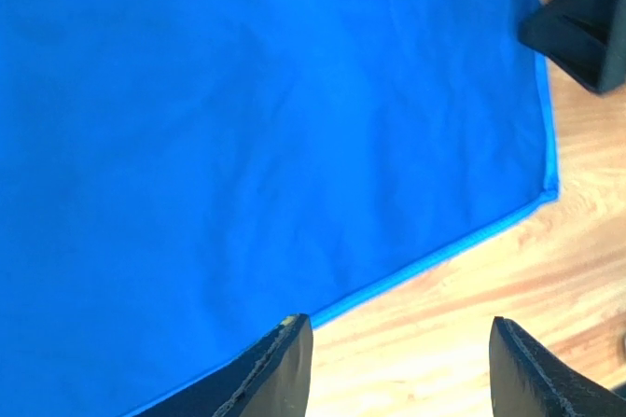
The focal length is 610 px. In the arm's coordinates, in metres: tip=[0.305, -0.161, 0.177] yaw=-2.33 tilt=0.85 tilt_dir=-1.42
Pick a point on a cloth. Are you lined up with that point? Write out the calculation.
Cloth: at (168, 119)
Going straight down, the gripper lands at: (196, 220)
Offset right in the image ≈ -0.009 m
Offset up in the image ≈ 0.046 m
Image right, in the arm's axes = (cos(yaw), sin(yaw)) = (cos(-2.33), sin(-2.33)) = (-0.688, -0.725)
Image up, in the arm's axes = (-sin(yaw), cos(yaw)) = (0.725, -0.688)
Move = offset right × image right + offset up × image up = -0.009 × (-0.688, -0.725) + 0.046 × (0.725, -0.688) = (0.040, -0.025) m
Goal = tip + move = (0.305, -0.161) + (0.040, -0.025) = (0.345, -0.186) m
Length of the move = √(0.040² + (-0.025)²) = 0.047 m
Lined up (within 0.02 m)? 0.047 ≥ 0.02, so no
